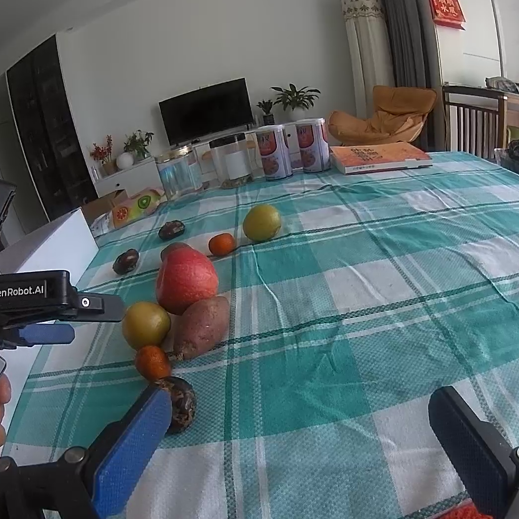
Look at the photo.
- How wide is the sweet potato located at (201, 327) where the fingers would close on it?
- 4.4 cm
